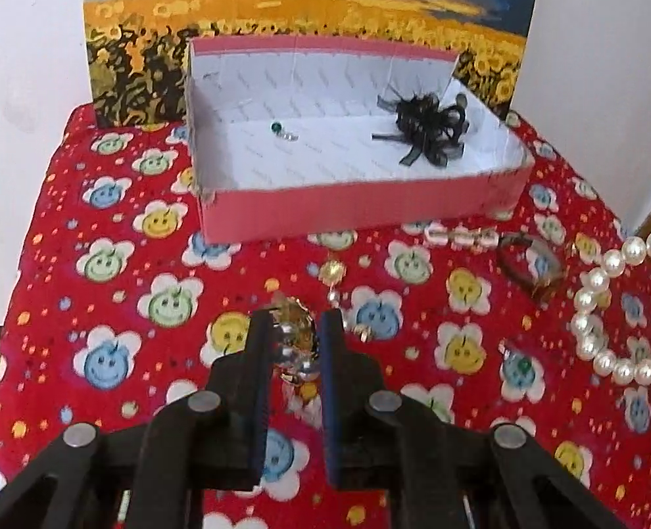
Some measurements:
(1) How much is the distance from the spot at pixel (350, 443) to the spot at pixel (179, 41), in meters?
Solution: Around 0.355 m.
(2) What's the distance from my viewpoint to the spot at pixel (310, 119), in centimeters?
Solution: About 38.7 cm.
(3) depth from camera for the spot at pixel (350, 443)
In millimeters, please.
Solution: Depth: 75 mm.
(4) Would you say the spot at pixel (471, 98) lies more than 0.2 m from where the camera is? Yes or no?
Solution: Yes
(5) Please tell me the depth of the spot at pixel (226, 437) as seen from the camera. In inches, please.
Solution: About 2.9 in.
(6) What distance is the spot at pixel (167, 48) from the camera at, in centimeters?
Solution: It's 30.6 cm away.
